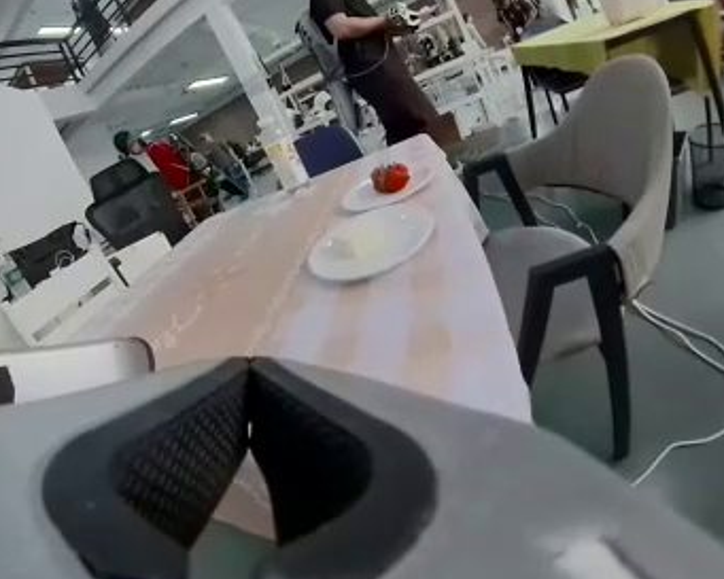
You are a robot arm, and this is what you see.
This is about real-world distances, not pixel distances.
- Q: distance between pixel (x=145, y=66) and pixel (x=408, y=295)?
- about 4.119 m
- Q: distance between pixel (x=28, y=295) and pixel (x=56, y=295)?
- about 0.081 m
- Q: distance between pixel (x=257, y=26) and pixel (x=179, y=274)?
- about 4.126 m
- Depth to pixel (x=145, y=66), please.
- about 2.479 m
